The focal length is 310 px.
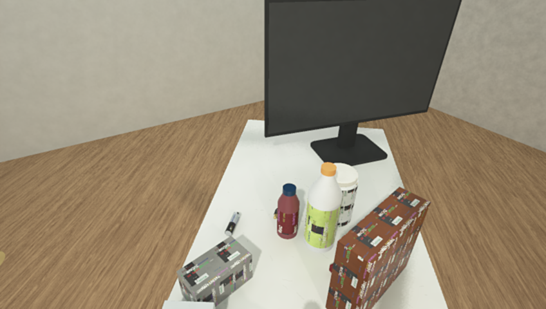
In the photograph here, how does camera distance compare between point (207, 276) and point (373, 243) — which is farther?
point (207, 276)

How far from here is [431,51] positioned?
0.938 meters

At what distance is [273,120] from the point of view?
0.880 meters

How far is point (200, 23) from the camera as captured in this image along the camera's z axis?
8.411 ft

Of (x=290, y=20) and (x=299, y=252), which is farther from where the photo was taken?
(x=290, y=20)

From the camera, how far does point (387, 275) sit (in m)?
0.552

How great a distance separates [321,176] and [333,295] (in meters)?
0.215

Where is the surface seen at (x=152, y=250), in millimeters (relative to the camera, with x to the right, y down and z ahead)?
(-623, 499, 1596)

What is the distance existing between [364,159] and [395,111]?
0.640 ft

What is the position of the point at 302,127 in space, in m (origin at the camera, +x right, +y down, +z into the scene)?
(0.088, -0.082, 0.925)

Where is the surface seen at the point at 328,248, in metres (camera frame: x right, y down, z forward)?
(0.123, 0.207, 0.681)

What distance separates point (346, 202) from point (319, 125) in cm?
31.3

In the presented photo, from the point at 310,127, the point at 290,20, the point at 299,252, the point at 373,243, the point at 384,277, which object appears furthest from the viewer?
the point at 310,127

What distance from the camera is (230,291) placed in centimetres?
58.9

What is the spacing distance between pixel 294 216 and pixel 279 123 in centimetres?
31.1

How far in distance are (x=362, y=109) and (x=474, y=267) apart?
116.2 centimetres

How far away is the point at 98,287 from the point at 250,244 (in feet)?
3.661

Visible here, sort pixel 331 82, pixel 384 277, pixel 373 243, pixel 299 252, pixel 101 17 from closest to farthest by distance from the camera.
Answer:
pixel 373 243, pixel 384 277, pixel 299 252, pixel 331 82, pixel 101 17

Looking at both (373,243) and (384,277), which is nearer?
(373,243)

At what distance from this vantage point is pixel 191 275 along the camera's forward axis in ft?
1.798

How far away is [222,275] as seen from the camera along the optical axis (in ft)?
1.802

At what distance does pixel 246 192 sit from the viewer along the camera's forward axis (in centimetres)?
85.6

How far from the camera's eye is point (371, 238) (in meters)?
0.483
